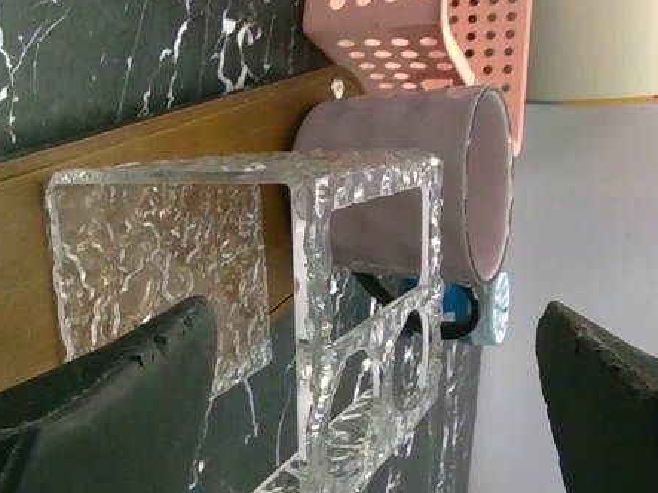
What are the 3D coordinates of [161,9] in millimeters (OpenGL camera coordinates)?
(-65, 93, -256)

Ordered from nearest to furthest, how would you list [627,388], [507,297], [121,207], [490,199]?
1. [627,388]
2. [121,207]
3. [490,199]
4. [507,297]

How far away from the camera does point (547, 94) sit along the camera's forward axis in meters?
0.605

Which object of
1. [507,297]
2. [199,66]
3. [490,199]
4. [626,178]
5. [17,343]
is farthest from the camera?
[626,178]

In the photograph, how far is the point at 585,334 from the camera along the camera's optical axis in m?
0.114

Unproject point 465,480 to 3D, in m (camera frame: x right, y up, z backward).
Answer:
(0.154, -0.262, -0.711)

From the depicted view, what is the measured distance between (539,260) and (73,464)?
0.786 meters

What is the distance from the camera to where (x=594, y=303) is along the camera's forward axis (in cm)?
76.9

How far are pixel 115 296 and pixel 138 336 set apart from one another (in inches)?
3.63

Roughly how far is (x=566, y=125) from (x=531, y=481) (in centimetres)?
45.9

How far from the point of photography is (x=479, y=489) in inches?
30.78

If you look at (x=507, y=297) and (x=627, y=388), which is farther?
(x=507, y=297)

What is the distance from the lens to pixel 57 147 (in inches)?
7.31

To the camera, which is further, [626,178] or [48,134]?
[626,178]

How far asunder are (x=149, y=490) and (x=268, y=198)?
7.07 inches

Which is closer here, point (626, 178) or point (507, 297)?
point (507, 297)

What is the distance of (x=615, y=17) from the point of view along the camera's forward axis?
0.545 meters

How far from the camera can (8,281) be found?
17.7cm

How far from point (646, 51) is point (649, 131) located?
273 mm

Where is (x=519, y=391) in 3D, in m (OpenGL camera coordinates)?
(0.238, -0.181, -0.785)

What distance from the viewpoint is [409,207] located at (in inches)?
10.27

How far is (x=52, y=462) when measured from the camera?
8.0 centimetres

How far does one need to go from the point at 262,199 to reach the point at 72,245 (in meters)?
0.099
